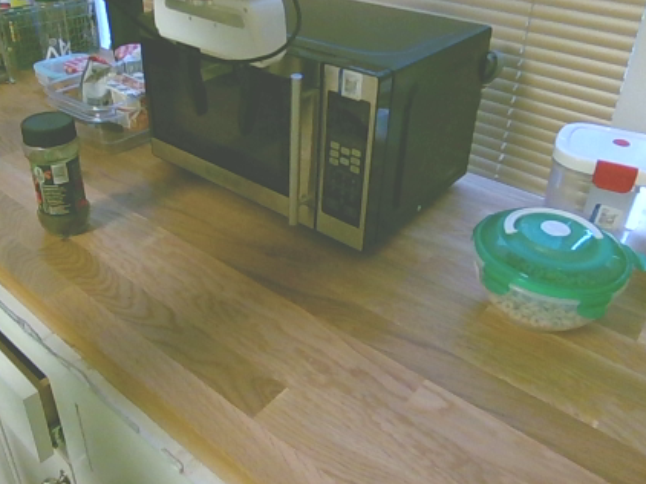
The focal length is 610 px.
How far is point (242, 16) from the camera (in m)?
0.64
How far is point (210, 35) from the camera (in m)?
0.69
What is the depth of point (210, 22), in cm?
68.3
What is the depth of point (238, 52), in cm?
66.9
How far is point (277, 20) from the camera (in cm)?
63.7
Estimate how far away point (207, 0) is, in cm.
66.1
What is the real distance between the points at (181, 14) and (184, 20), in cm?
0.8
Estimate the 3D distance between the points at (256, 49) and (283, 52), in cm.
3.1
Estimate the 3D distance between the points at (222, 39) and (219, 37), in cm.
0.5
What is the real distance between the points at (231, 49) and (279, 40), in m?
0.06
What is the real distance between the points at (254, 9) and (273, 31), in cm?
3.1
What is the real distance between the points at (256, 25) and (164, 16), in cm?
17.1
